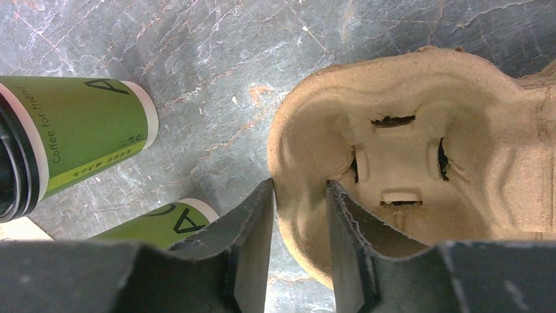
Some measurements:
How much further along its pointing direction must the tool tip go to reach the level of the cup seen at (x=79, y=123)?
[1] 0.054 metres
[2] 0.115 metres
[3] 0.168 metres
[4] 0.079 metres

[1]

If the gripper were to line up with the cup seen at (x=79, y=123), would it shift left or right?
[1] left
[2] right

[1]

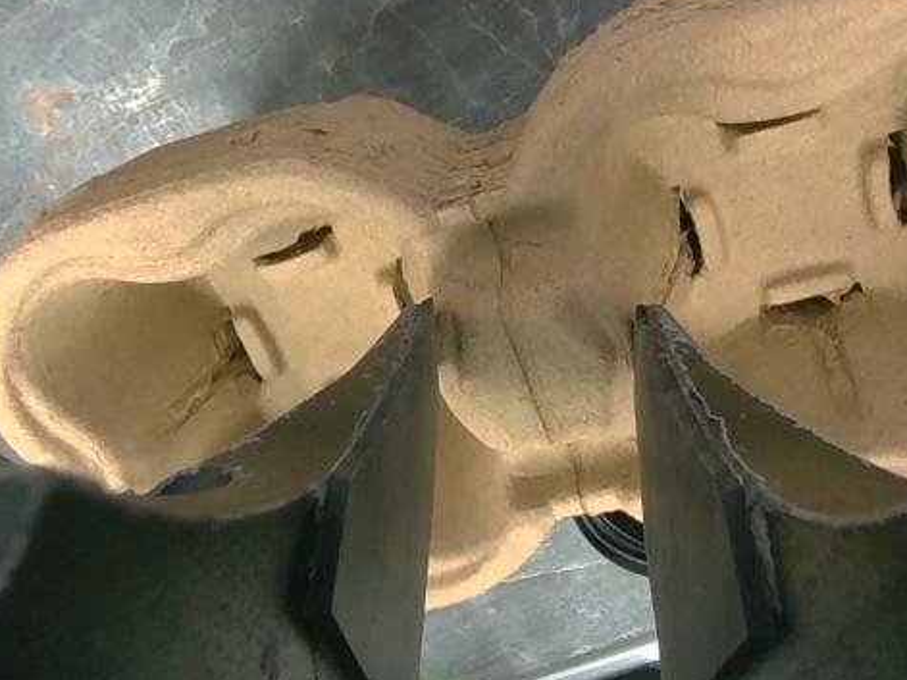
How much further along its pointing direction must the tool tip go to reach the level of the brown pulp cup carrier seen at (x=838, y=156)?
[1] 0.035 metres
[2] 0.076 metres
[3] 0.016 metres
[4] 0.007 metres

[1]

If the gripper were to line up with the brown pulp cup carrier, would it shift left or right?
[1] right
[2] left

[1]

